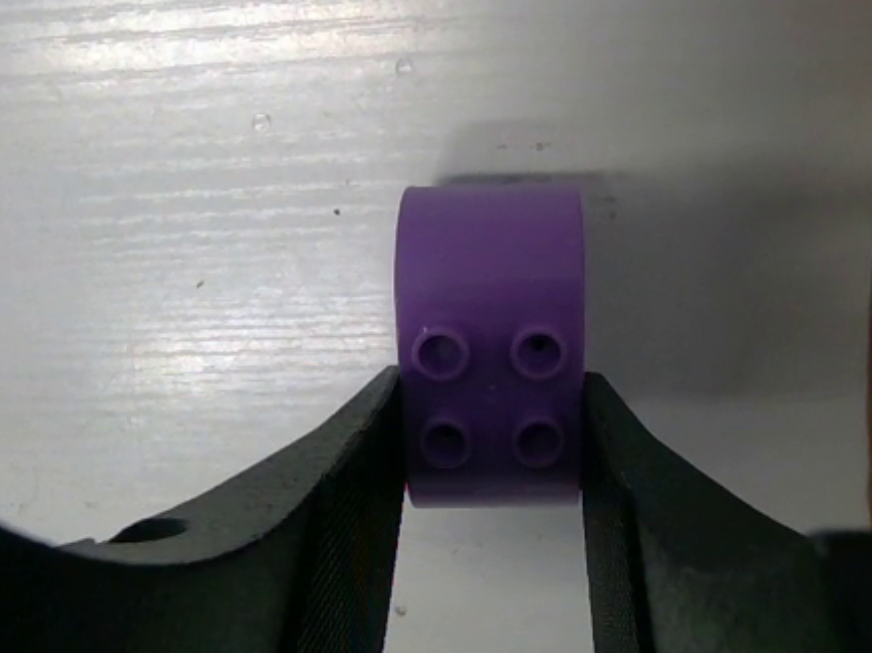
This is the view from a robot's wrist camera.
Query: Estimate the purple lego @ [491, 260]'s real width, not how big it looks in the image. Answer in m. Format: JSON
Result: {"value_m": 0.031}
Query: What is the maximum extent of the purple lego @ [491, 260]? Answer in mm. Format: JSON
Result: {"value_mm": 56}
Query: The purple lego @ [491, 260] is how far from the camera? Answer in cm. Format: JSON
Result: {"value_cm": 13.0}
